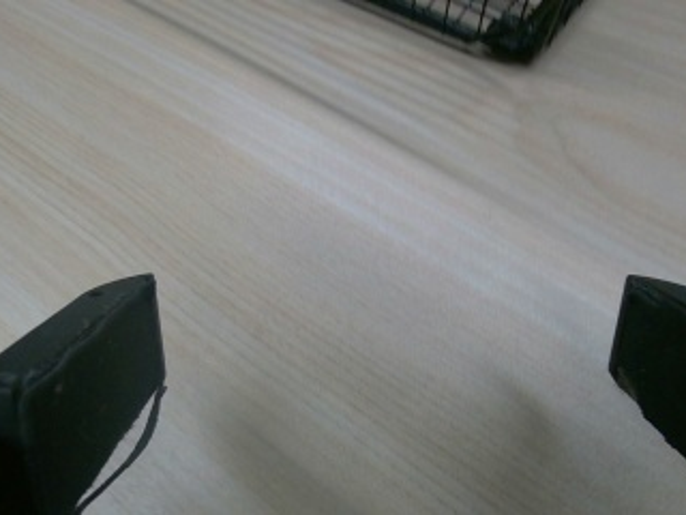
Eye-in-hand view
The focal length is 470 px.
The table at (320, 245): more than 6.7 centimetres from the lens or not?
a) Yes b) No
a) Yes

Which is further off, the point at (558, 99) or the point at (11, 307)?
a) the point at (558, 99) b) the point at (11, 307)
a) the point at (558, 99)

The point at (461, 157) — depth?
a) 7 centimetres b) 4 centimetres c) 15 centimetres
c) 15 centimetres

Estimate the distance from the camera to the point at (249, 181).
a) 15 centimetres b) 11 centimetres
a) 15 centimetres

